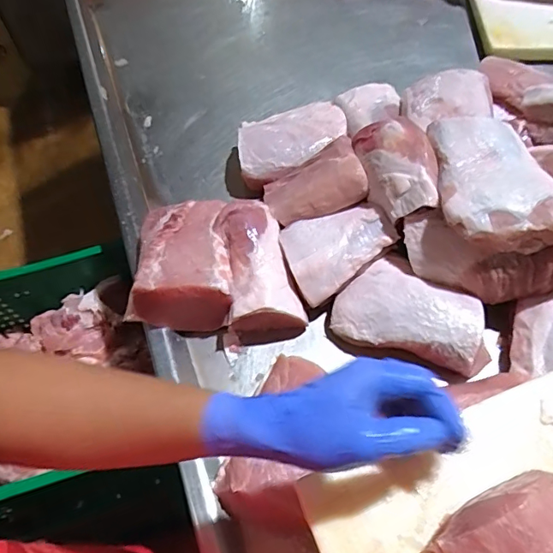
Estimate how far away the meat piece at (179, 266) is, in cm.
63.8
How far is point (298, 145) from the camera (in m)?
0.72
